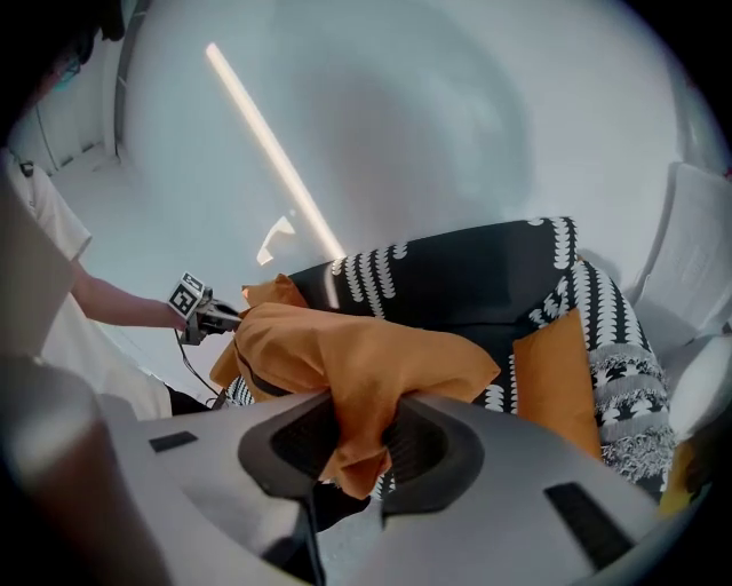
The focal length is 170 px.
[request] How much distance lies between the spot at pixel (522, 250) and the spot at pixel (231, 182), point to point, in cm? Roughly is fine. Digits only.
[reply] 111
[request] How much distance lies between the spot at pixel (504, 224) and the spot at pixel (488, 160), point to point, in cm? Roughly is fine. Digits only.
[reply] 17
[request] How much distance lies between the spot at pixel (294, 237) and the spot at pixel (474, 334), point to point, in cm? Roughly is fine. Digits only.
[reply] 79
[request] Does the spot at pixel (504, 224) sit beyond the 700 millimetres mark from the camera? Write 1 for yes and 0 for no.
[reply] 0
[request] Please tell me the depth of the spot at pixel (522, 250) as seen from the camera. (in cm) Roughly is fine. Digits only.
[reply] 35
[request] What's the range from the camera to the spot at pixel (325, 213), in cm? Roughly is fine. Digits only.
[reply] 57
